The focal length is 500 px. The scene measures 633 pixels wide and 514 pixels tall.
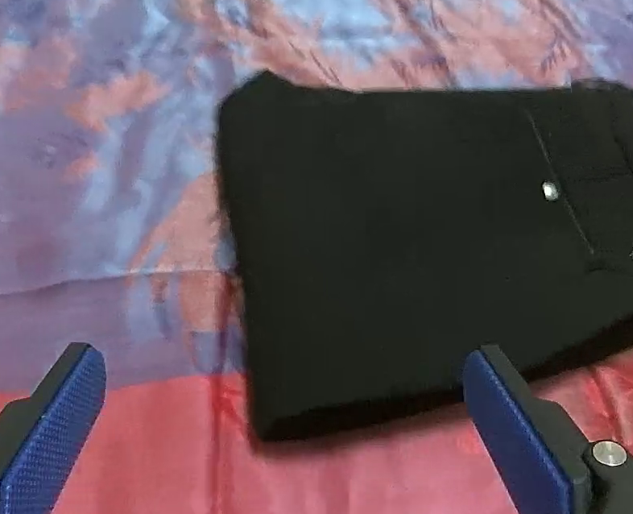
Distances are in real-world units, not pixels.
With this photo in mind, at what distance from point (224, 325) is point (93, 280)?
0.282 feet

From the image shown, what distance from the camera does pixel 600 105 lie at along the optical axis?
1.078 feet

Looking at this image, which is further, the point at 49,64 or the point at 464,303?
the point at 49,64

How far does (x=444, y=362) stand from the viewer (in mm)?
226

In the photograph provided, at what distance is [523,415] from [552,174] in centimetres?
25.3

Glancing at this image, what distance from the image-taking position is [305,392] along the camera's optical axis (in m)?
0.217

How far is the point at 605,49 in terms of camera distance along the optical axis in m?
0.460

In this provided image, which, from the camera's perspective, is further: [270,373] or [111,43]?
[111,43]

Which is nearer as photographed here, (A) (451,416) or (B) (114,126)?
(A) (451,416)

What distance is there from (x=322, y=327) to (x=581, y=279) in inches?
5.78

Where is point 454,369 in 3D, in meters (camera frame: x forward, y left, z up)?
(0.222, -0.064, -0.053)

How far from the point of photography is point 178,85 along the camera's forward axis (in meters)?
0.381

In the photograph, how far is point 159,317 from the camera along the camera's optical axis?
0.879 ft

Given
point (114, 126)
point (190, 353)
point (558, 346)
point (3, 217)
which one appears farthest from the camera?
point (114, 126)

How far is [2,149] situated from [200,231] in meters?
0.189

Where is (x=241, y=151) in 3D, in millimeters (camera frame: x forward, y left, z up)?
(322, 50, 69)

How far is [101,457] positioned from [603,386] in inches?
10.89

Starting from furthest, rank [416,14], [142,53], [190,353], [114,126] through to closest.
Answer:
[416,14], [142,53], [114,126], [190,353]

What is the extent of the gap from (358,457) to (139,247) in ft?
0.583

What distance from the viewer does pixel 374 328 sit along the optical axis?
238mm

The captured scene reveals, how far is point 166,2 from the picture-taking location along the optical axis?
464 millimetres

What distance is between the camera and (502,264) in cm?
25.9

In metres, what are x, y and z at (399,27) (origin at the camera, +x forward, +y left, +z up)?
(0.450, -0.085, 0.224)
